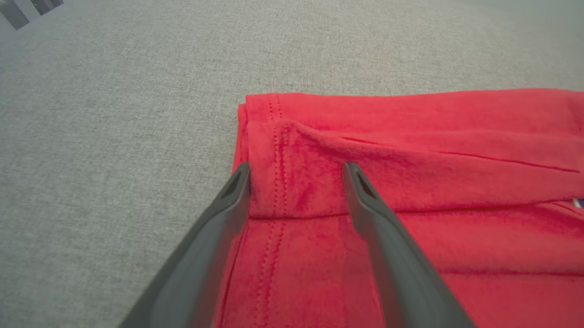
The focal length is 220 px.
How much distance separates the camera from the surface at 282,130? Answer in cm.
11.2

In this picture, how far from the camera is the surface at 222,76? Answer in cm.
16.2

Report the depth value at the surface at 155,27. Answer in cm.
20.1

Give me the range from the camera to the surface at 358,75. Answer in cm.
17.0

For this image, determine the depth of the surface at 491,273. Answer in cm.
10.5

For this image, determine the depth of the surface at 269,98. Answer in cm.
12.8

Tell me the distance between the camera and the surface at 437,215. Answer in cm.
11.4

